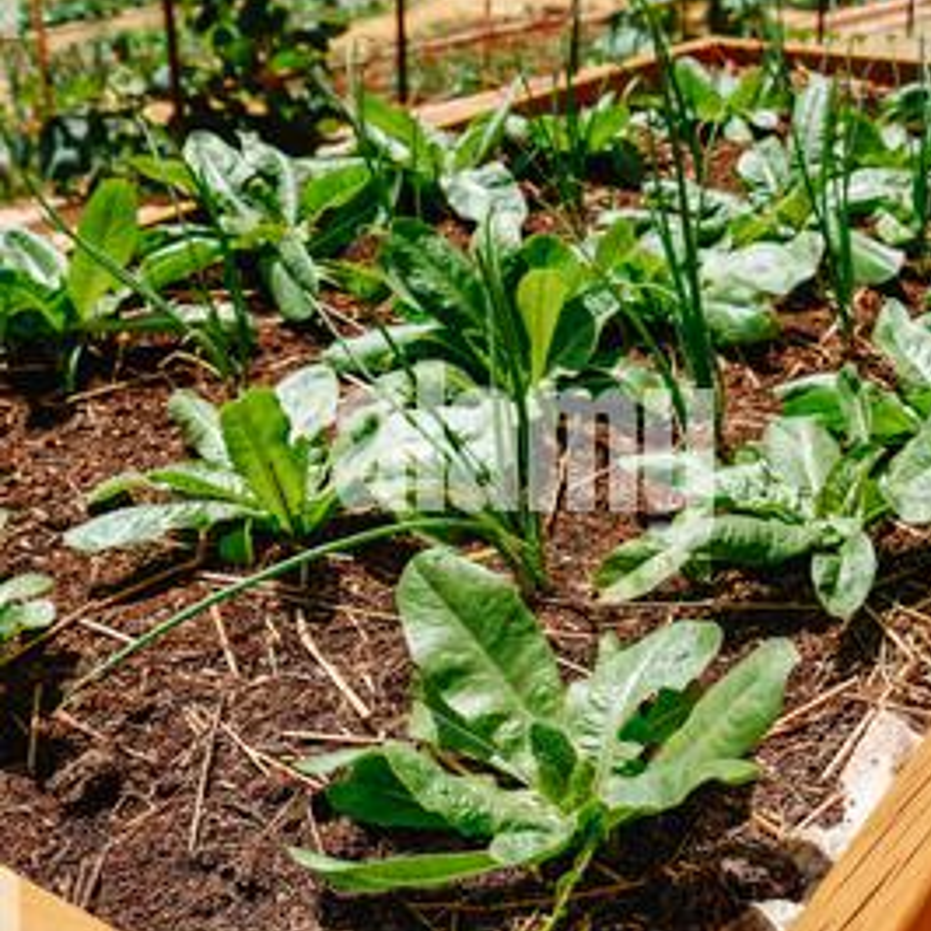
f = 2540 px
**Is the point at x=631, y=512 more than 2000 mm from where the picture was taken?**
Nope.

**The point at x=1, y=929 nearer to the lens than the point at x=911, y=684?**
Yep.

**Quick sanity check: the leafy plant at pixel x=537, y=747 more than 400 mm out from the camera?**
Yep.

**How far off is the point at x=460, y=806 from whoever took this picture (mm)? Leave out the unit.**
1063

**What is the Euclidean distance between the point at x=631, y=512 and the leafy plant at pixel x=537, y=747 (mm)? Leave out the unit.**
309

